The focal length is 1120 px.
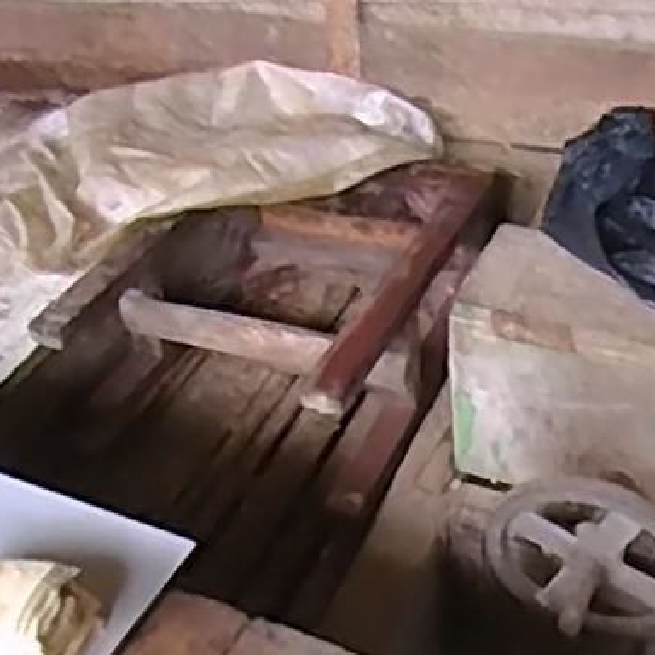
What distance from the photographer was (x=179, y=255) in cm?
178.7

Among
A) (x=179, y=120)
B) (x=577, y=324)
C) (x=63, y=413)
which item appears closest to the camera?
(x=577, y=324)

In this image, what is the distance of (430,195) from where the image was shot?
1585 mm

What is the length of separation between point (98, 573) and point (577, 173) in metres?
0.554

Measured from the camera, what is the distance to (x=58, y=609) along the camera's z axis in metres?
0.790

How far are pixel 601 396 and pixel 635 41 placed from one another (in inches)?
32.36

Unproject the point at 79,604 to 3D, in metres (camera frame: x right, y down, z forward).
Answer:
(-0.176, 0.197, 0.810)

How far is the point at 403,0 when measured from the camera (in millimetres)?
1742

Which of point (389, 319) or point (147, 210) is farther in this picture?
point (147, 210)

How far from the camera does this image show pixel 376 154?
166.6 centimetres

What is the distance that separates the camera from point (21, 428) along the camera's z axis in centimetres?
153.0

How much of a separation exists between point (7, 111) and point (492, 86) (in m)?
0.873

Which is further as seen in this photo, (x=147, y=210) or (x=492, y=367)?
(x=147, y=210)

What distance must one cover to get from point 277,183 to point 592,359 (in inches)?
29.31

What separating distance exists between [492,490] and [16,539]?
484 millimetres

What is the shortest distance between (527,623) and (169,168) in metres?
0.830

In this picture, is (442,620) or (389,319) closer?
(442,620)

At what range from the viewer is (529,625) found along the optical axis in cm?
119.8

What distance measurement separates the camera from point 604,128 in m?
1.077

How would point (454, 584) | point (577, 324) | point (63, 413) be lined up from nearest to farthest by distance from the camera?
point (577, 324)
point (454, 584)
point (63, 413)

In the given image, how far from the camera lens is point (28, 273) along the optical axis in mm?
1633

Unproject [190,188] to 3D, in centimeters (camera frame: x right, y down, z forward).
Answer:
(-19.4, -19.7, 160.0)

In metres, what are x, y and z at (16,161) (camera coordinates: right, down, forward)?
(-0.487, -0.261, 1.780)
